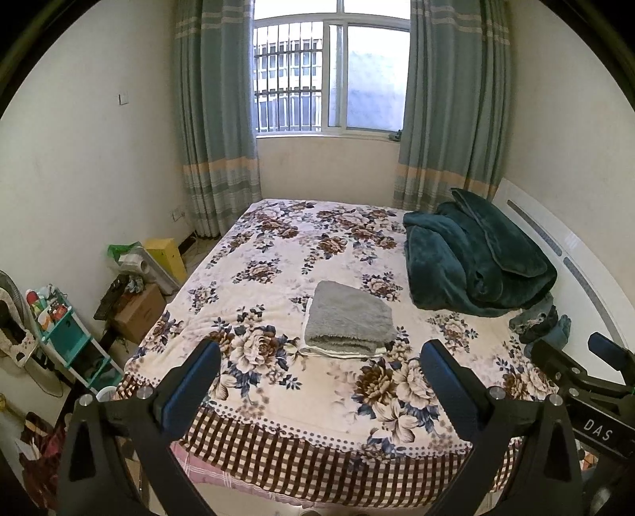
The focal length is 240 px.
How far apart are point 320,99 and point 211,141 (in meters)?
1.03

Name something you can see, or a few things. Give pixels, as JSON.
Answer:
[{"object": "window", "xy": [331, 76]}]

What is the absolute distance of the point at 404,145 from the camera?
5.015 ft

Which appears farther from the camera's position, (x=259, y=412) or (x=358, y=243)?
(x=358, y=243)

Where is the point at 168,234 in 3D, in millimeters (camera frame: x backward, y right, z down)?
(-2054, -1514, -350)

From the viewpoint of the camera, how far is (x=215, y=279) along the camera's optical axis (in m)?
1.04

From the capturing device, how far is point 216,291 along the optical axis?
970 millimetres

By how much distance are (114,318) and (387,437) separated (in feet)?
5.22

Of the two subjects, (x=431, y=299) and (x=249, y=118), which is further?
(x=249, y=118)

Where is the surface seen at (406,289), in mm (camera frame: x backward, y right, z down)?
(-1004, 367, 82)

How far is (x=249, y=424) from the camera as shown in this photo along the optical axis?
1.773 ft

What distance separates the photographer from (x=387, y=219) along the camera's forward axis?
148.3 cm

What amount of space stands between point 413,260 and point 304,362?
64.4 cm

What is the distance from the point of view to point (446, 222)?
1.11 m

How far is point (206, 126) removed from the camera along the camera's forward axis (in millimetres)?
1722

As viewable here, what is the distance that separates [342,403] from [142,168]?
220.4 centimetres

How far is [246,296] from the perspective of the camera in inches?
37.44

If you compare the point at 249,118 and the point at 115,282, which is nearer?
the point at 115,282
